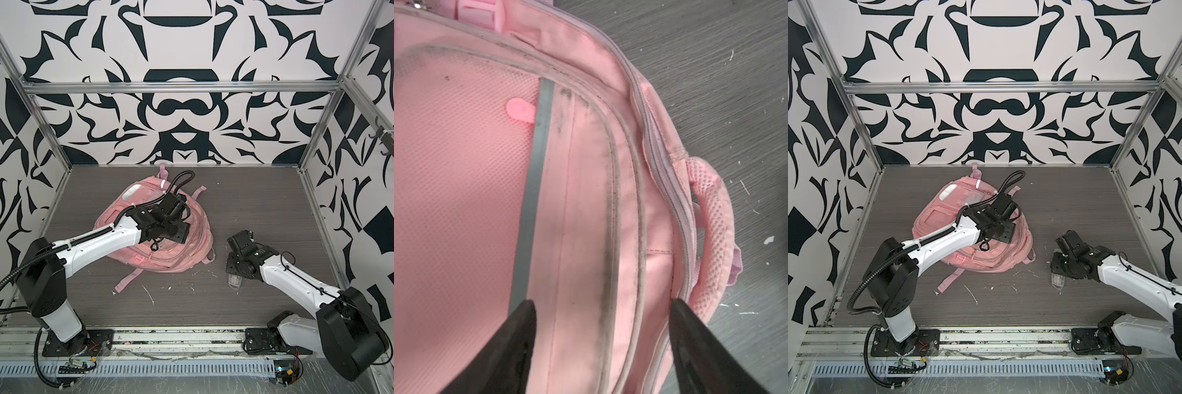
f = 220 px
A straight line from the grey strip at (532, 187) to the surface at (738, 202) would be 21cm long.
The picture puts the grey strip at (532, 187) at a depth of 14cm.
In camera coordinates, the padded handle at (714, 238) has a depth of 16cm.
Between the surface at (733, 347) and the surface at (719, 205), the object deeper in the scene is the surface at (733, 347).
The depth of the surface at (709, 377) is 6cm.
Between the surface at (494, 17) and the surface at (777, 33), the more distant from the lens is the surface at (777, 33).
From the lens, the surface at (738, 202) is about 23cm away.
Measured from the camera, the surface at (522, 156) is 14cm away.
